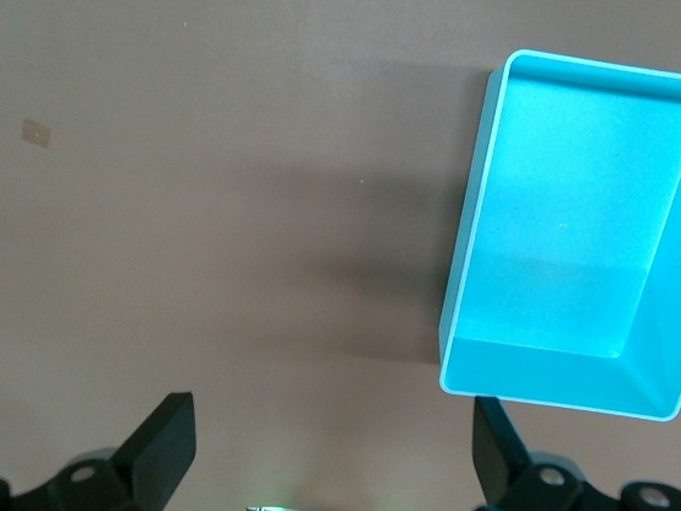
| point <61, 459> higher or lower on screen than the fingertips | lower |
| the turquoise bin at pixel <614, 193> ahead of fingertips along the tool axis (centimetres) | 34.7 |
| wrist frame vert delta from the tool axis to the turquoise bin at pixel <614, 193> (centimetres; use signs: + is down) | -6.4 |
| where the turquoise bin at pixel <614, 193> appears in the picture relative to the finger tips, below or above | above |
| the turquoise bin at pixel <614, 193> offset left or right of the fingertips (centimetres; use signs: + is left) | -27.5 |
